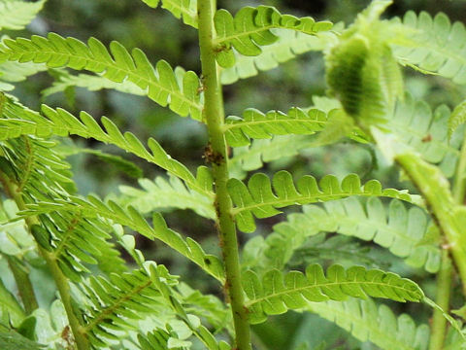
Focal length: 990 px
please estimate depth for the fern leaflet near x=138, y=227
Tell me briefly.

Relative to the camera, the fern leaflet near x=138, y=227 sits at a depth of 32.4 centimetres.

